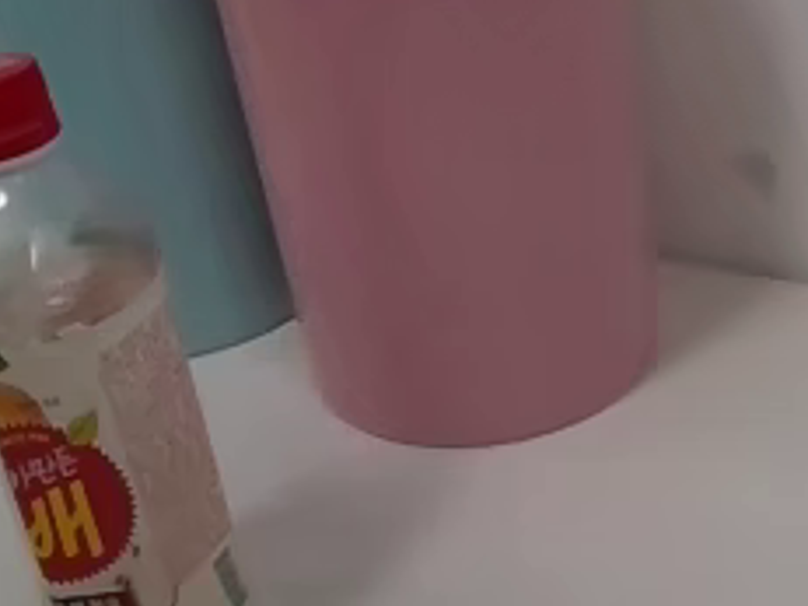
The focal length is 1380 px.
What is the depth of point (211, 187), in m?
0.597
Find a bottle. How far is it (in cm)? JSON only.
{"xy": [78, 362], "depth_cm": 38.2}
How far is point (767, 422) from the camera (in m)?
0.510
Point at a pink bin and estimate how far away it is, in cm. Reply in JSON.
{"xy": [431, 61], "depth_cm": 46.3}
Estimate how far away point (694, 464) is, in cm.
49.6
